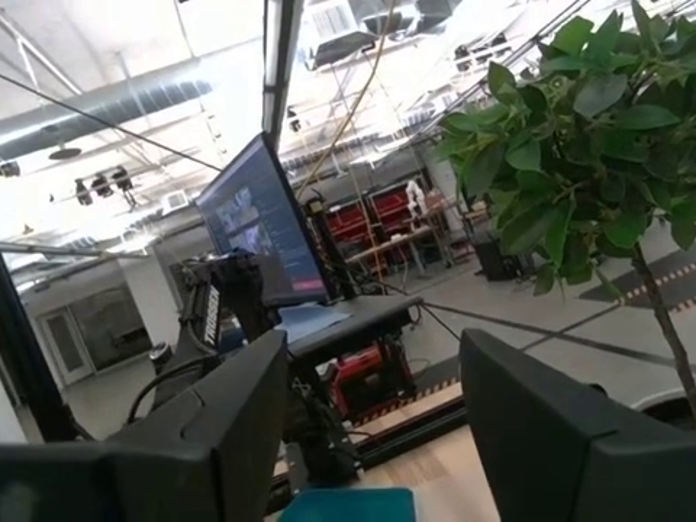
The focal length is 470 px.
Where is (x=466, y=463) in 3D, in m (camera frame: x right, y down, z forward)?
(0.179, 0.309, 0.719)

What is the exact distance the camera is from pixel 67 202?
4632 mm

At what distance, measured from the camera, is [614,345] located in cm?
312.5

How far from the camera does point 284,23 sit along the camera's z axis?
8.780 ft

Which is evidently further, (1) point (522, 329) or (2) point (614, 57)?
(1) point (522, 329)

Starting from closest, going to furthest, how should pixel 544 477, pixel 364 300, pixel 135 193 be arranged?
pixel 544 477 < pixel 364 300 < pixel 135 193

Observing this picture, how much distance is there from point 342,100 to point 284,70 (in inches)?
80.32

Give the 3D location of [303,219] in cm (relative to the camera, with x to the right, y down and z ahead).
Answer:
(-11.0, -10.1, 114.9)

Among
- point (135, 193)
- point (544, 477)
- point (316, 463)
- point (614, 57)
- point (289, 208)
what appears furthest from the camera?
point (135, 193)

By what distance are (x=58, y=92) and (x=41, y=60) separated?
1.356 feet

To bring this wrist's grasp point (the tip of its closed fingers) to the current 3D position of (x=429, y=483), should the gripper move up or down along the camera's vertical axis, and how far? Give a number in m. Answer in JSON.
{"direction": "down", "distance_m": 0.308}

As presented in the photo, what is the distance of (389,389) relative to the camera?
327.2cm

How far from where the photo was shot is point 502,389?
82mm

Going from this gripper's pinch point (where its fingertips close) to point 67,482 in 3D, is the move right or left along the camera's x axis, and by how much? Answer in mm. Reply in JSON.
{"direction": "left", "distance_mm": 28}

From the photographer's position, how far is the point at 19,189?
4.429 meters

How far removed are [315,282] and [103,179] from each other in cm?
428.8

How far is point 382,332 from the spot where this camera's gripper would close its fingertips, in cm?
124.3

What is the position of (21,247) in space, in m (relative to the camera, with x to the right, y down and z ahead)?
(-3.283, -0.138, 4.498)

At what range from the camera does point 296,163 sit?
534.5 cm

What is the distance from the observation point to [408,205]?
5856mm

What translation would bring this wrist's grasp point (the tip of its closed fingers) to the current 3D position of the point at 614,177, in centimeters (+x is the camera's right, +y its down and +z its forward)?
(17.1, -7.5, 20.9)

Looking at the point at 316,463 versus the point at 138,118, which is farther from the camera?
the point at 138,118

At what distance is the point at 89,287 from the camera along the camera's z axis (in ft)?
16.122

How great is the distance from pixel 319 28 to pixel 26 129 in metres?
2.455

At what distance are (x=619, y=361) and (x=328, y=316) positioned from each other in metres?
2.193

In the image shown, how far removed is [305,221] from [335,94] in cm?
436.9

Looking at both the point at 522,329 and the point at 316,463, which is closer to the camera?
the point at 316,463
